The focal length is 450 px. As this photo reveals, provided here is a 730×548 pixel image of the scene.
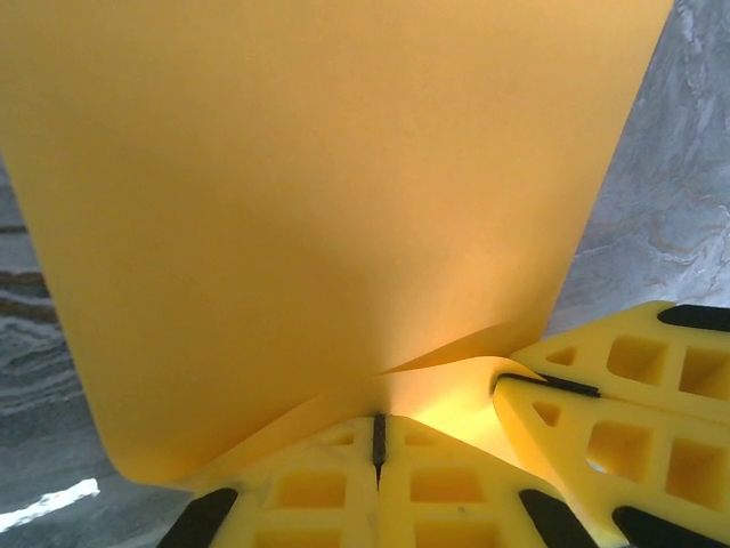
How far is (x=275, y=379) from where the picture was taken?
7.2cm

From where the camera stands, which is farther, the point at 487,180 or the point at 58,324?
the point at 487,180

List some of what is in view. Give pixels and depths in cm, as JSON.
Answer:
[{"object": "orange-yellow paper", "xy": [319, 206], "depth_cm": 6.2}]

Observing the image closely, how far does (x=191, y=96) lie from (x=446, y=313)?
6.0 cm

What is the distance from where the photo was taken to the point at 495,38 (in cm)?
6.5

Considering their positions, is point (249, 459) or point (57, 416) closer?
point (57, 416)

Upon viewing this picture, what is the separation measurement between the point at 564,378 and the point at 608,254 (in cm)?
4.1

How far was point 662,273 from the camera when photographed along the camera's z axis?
0.146m

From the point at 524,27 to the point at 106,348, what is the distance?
2.90 inches

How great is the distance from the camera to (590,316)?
0.425 ft

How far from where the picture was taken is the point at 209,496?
60 mm

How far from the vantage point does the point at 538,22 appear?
0.068 meters

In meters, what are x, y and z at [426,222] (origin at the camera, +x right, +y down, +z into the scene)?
(0.009, -0.009, 0.074)

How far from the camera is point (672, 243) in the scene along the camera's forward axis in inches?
5.47

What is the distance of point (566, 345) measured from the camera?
0.102m

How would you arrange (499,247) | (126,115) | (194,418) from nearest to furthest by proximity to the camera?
(126,115) < (194,418) < (499,247)

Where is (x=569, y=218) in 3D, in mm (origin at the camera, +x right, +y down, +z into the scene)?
(44, -12, 98)
